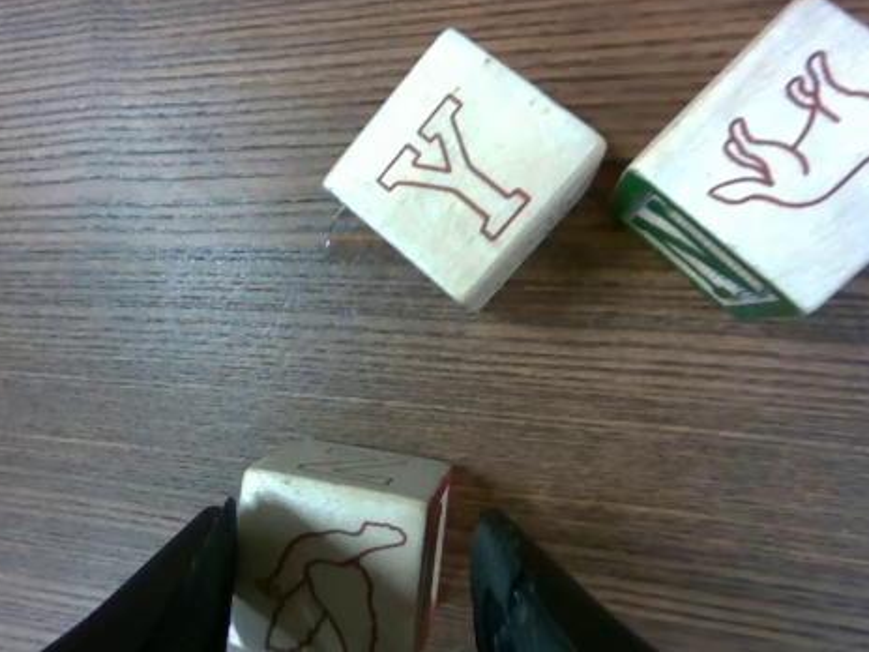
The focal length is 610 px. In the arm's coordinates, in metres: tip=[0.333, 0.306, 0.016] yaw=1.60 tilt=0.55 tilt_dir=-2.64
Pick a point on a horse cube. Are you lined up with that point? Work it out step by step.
Horse cube: at (341, 503)
Going straight down, the gripper lands at: (352, 536)
Gap right in the image ≈ 0.000 m
Gap up in the image ≈ 0.006 m
Image right, in the arm's axes = (cos(yaw), sin(yaw)) = (cos(1.60), sin(1.60)) = (-0.029, 1.000)
Image up, in the arm's axes = (-sin(yaw), cos(yaw)) = (-1.000, -0.029)
Move = gap right × image right + gap up × image up = 0.000 × (-0.029, 1.000) + 0.006 × (-1.000, -0.029) = (-0.006, 0.000) m
Goal = tip + move = (0.333, 0.306) + (-0.006, 0.000) = (0.327, 0.306) m
Distance to move = √((-0.006)² + 0.000²) = 0.006 m
Lined up (within 0.02 m)? 0.006 < 0.02, so yes
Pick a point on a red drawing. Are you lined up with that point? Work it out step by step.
Red drawing: at (860, 128)
Going straight down, the gripper lands at: (352, 536)
Gap right in the image ≈ 0.067 m
Gap up in the image ≈ 0.056 m
Image right, in the arm's axes = (cos(yaw), sin(yaw)) = (cos(1.60), sin(1.60)) = (-0.029, 1.000)
Image up, in the arm's axes = (-sin(yaw), cos(yaw)) = (-1.000, -0.029)
Move = gap right × image right + gap up × image up = 0.067 × (-0.029, 1.000) + 0.056 × (-1.000, -0.029) = (-0.058, 0.065) m
Goal = tip + move = (0.333, 0.306) + (-0.058, 0.065) = (0.275, 0.371) m
Distance to move = √((-0.058)² + 0.065²) = 0.087 m
Lined up (within 0.02 m)? 0.087 ≥ 0.02, so no
